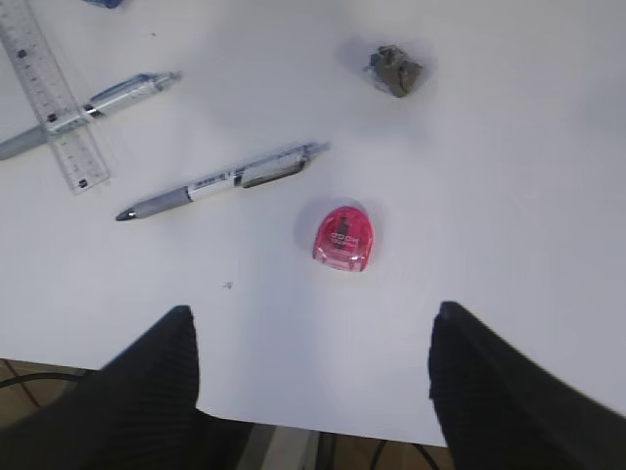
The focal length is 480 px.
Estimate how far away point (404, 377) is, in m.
0.33
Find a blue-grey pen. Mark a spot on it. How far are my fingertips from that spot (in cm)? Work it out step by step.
Where the fingertips would meet: at (309, 316), depth ≈ 12.1 cm
Blue-grey pen: at (290, 162), depth ≈ 31.2 cm
Forward = object depth - fingertip depth = 31.2 - 12.1 = 19.1 cm
Right of the fingertips ≈ -1.5 cm
Down from the fingertips ≈ -6.1 cm
Total distance = sqrt(forward^2 + right^2 + down^2) = sqrt(19.1^2 + (-1.5)^2 + (-6.1)^2) = 20.1 cm
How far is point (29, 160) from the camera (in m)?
0.34
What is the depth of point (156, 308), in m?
0.34
